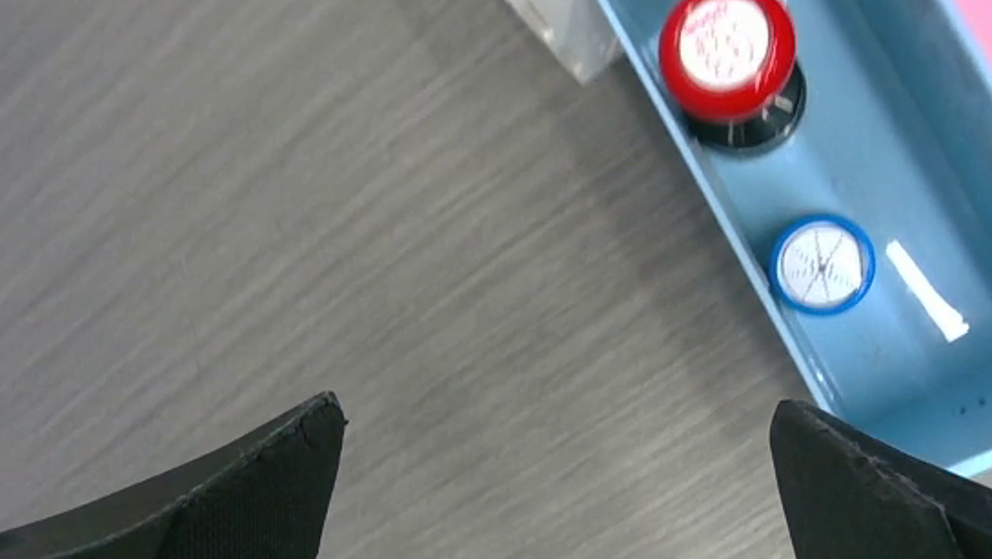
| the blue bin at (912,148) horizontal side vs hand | right |
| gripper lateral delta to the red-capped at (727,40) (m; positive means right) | +0.041 |
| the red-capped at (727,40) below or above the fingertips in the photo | above |
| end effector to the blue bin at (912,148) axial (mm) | 116 |
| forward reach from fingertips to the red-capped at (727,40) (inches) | 3.5 |
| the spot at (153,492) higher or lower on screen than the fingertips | lower |
